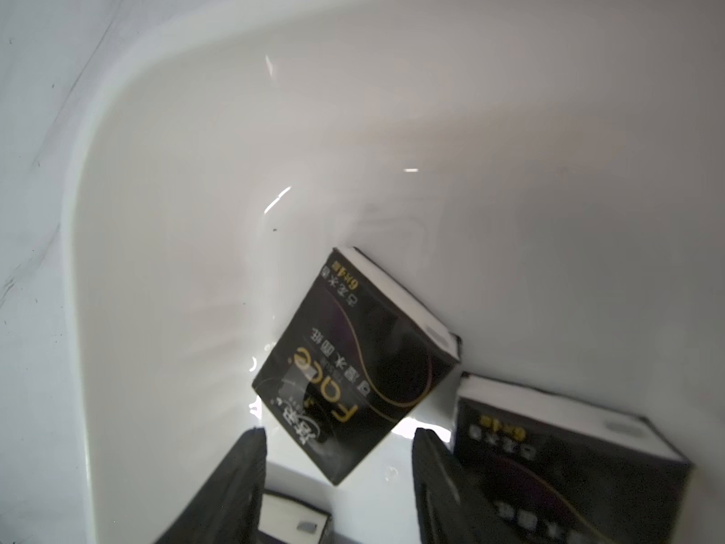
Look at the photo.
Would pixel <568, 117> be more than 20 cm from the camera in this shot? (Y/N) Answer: N
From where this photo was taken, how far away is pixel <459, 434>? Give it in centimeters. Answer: Approx. 8.6 cm
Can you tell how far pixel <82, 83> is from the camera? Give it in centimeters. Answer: Approx. 16.2 cm
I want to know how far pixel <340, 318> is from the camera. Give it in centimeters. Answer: Approx. 9.3 cm
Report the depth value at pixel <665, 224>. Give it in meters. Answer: Approx. 0.083 m
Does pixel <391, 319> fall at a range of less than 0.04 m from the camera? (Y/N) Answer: N
